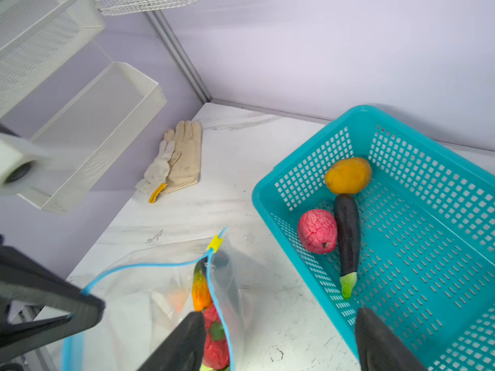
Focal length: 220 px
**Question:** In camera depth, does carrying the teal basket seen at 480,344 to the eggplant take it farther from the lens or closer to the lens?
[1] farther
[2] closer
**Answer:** [1]

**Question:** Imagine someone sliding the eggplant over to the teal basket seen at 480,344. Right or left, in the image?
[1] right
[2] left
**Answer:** [1]

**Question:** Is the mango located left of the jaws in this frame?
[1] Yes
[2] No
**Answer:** [2]

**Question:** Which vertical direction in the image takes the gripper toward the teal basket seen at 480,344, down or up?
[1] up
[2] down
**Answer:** [2]

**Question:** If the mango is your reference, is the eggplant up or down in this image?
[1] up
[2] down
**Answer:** [2]

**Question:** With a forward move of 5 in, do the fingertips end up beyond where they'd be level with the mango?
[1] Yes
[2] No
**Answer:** [2]

